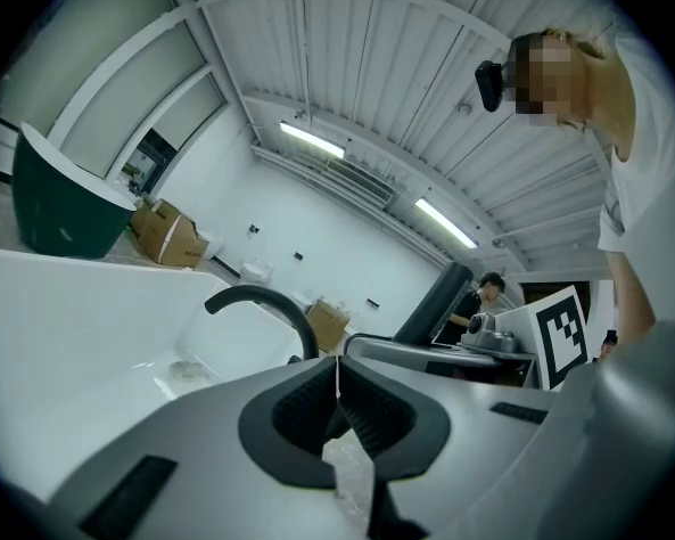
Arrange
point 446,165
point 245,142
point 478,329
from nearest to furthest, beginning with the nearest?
point 478,329 < point 446,165 < point 245,142

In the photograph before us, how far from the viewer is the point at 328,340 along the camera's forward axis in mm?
2399

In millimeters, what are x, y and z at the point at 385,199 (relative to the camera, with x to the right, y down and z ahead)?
(818, -1200, 2780)

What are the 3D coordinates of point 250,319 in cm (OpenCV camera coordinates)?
(-49.1, 28.2, 89.5)

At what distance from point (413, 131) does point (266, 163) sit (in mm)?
3179

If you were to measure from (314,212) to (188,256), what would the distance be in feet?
7.792

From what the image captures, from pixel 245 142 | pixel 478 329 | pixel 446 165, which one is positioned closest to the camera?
pixel 478 329

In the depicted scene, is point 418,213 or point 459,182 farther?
point 418,213

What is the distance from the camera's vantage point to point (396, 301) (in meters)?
3.356

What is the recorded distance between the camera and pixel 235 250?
125.36 inches

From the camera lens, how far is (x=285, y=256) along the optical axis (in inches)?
128.54

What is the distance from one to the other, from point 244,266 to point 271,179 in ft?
6.935

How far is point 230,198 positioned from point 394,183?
3.333 meters

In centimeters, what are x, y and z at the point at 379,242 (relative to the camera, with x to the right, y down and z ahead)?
(85.8, -57.0, 343.6)

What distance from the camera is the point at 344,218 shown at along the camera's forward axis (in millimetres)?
3425

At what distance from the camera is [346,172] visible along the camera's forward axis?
8.832 feet

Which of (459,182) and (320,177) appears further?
(320,177)

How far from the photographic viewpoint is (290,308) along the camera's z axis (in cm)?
22.6

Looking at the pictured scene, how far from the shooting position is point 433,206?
207.3cm

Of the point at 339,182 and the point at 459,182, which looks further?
the point at 339,182

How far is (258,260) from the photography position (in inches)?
115.99

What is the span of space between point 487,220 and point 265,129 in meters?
4.100

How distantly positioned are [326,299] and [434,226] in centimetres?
239.7
